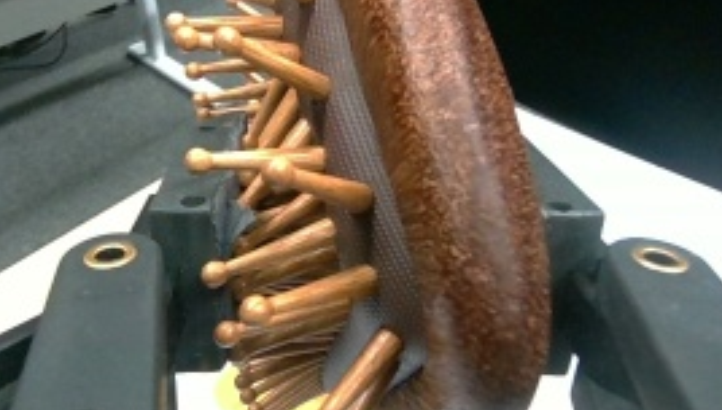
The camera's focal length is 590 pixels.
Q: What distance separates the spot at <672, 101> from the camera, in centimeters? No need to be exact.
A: The depth is 65 centimeters.
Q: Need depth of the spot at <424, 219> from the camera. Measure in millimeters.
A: About 68 millimeters from the camera.
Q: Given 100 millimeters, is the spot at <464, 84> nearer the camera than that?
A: Yes.
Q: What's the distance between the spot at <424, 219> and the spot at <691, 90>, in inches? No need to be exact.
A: 26 inches
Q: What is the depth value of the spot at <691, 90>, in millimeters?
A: 635 millimeters, roughly.
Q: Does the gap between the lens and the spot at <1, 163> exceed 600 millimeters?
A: Yes.
